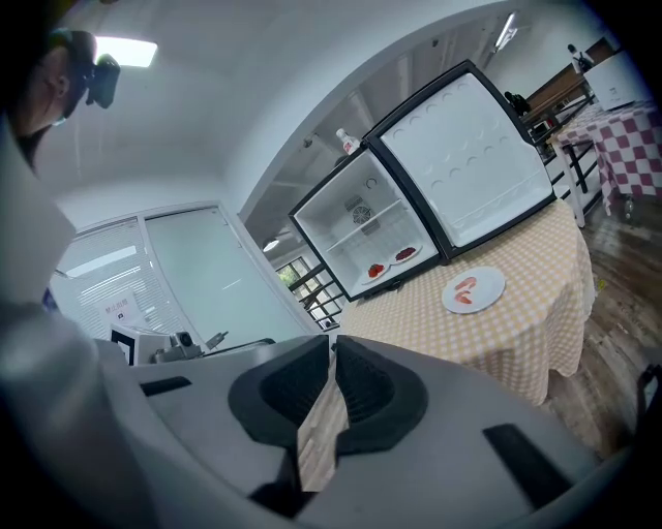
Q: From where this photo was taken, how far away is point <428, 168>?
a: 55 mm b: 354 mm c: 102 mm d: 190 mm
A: b
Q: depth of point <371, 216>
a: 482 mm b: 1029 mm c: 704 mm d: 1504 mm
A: c
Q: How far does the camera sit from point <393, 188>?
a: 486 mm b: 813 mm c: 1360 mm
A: a
